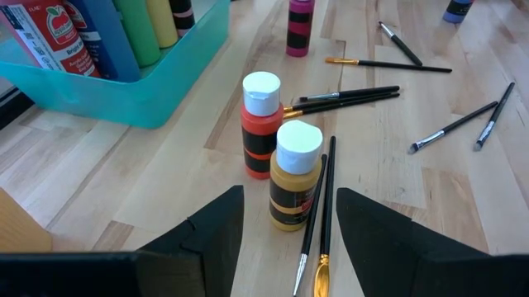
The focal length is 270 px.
Question: Tap the red bottle at (43,30) on its right side, camera view. Does the red bottle at (43,30) end up farther or closer, relative to the ochre bottle at (294,161)?
Answer: farther

Question: Suppose the red bottle at (43,30) gets packed so it sits right over the ochre bottle at (294,161). In the photo, does the red bottle at (43,30) move left or right?
Answer: right

Question: In a depth map where nearer surfaces are rendered brighter, which of the ochre bottle at (294,161) or the red bottle at (43,30) would appear brighter?
Answer: the ochre bottle

